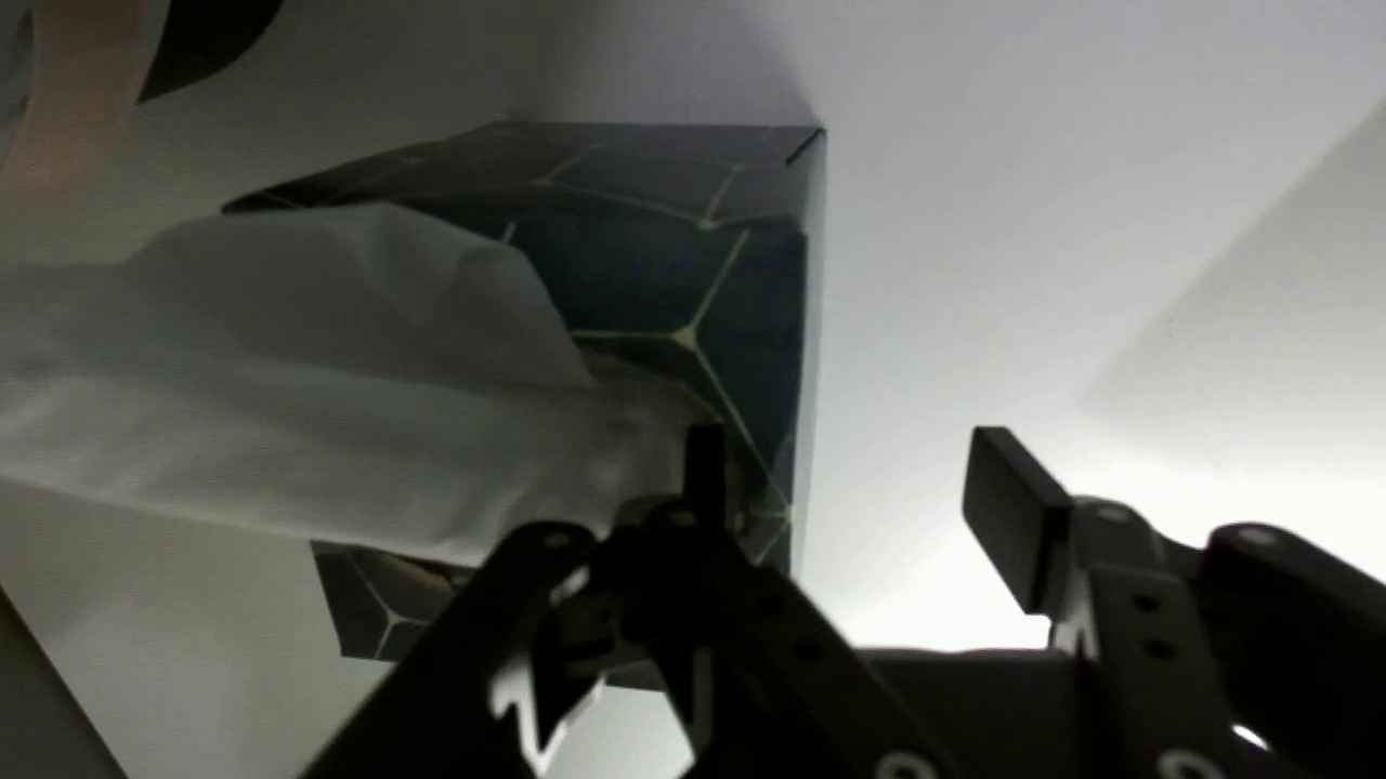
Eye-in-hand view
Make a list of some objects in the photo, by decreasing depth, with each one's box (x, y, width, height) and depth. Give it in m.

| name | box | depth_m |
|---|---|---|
| dark green tissue box | [226, 122, 598, 538] | 0.144 |
| white tissue | [0, 206, 707, 359] | 0.124 |

